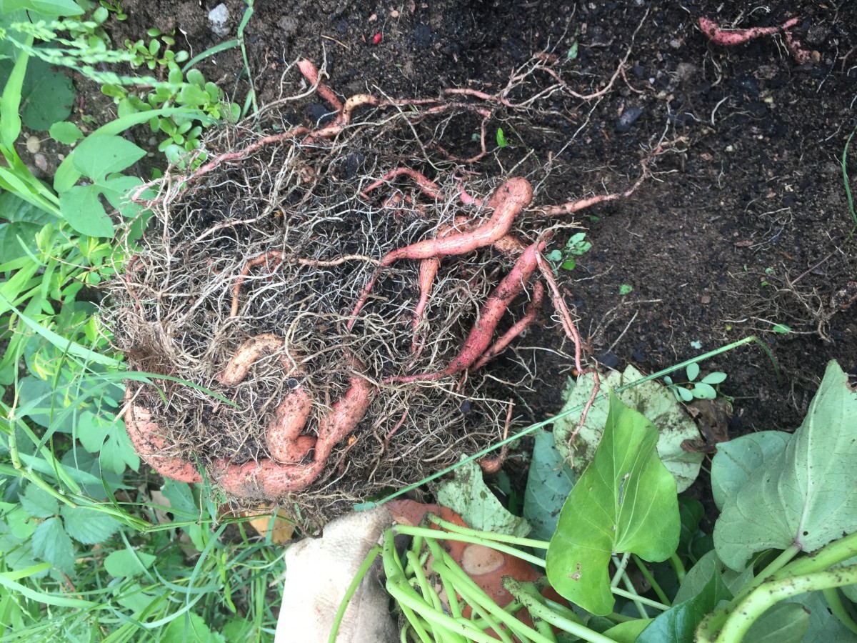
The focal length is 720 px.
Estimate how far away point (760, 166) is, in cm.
55.2
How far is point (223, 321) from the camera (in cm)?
51.9
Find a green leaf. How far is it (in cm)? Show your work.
Location: (613, 511)
Edges: (578, 604), (648, 421)
Size in the image = sqrt((648 - 578)^2 + (604 - 421)^2) = 196 px
Actual size: about 12.1 cm
Distance = focal length * actual size / size in the image = 720 * 12.1 / 196 = 44.4 cm
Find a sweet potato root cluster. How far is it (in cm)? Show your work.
Location: (331, 305)
Edges: (125, 416), (643, 163)
Size in the image = sqrt((643 - 125)^2 + (416 - 163)^2) = 576 px
Actual size: about 43.0 cm
Distance = focal length * actual size / size in the image = 720 * 43.0 / 576 = 53.8 cm
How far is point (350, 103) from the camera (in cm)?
55.2
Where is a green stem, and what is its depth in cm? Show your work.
Location: (566, 414)
Edges: (354, 506), (758, 339)
Size in the image = sqrt((758 - 354)^2 + (506 - 339)^2) = 437 px
Actual size: about 32.1 cm
Distance = focal length * actual size / size in the image = 720 * 32.1 / 437 = 52.9 cm
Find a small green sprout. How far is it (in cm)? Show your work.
Location: (695, 386)
Edges: (668, 387), (725, 379)
Size in the image = sqrt((725 - 668)^2 + (387 - 379)^2) = 58 px
Actual size: about 4.6 cm
Distance = focal length * actual size / size in the image = 720 * 4.6 / 58 = 57.1 cm
